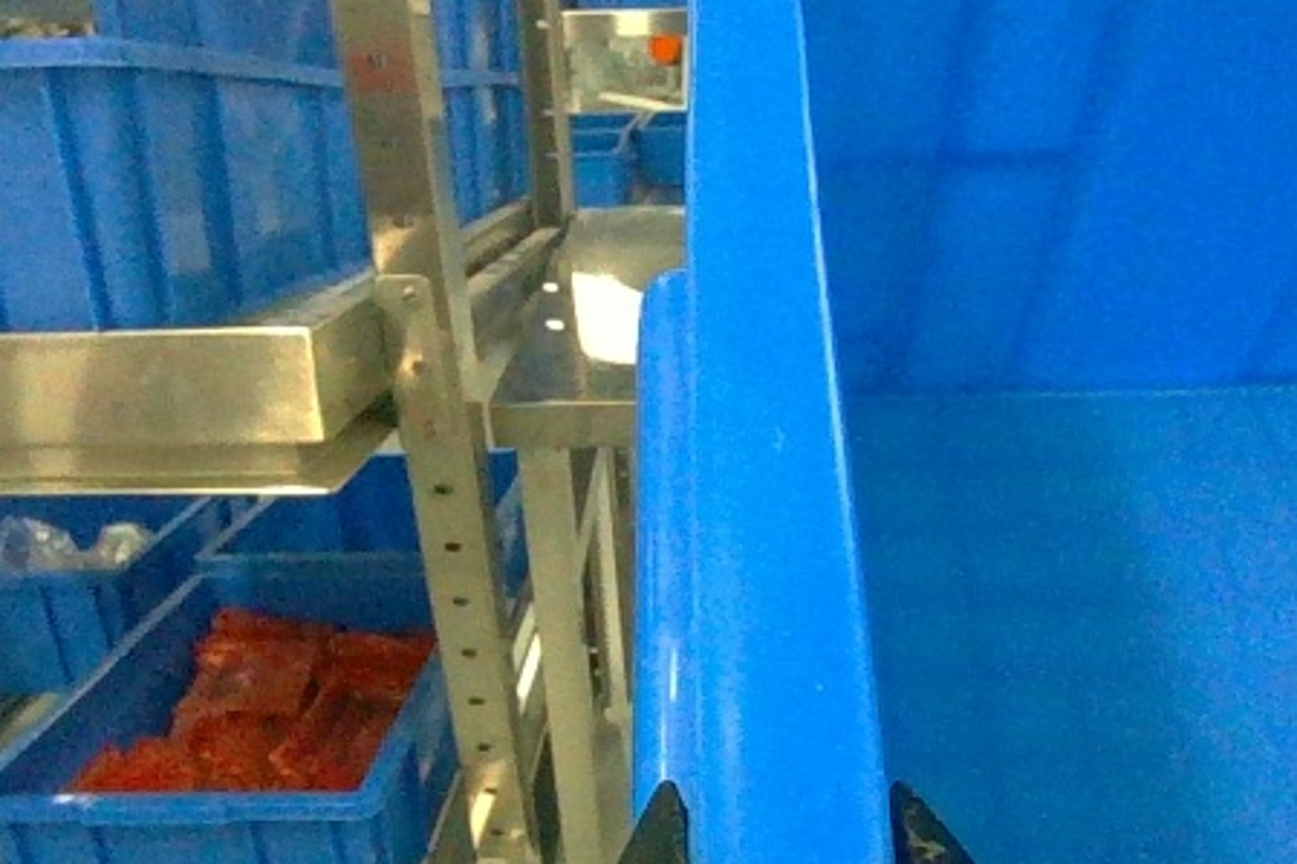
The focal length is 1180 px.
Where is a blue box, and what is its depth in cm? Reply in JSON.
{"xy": [18, 186], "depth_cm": 65.9}
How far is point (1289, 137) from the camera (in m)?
0.243
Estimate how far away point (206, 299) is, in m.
0.751
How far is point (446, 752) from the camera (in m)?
1.117
